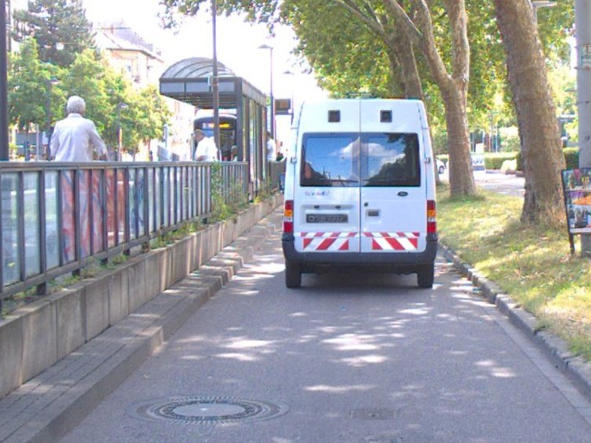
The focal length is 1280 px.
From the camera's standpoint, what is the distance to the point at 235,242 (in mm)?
22434

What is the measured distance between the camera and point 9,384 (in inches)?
311

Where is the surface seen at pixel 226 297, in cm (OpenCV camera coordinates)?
(-79, 84, 1502)

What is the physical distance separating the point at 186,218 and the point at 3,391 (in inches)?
393

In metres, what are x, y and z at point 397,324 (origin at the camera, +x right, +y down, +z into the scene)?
(0.99, 0.96, 12.54)

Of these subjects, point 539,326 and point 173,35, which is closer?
point 539,326

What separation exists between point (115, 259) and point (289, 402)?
4.49m

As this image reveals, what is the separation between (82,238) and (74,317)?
1120mm

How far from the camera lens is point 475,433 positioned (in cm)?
739

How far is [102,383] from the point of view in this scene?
28.0ft

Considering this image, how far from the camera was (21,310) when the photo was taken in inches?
335

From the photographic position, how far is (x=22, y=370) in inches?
324

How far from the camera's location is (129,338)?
10597 mm

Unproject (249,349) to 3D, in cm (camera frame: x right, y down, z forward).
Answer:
(-38, 102, 1080)

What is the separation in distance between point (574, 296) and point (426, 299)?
2076mm

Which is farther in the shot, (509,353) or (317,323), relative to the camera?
(317,323)

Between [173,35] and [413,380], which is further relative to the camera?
[173,35]

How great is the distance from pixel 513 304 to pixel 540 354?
3.01 metres

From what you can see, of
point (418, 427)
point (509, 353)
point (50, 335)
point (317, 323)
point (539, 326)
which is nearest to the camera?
point (418, 427)

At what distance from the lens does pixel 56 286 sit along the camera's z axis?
32.1 feet

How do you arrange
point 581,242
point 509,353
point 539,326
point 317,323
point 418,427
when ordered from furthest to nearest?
1. point 581,242
2. point 317,323
3. point 539,326
4. point 509,353
5. point 418,427

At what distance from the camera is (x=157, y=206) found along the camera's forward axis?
1494cm

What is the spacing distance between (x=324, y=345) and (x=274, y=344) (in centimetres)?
43
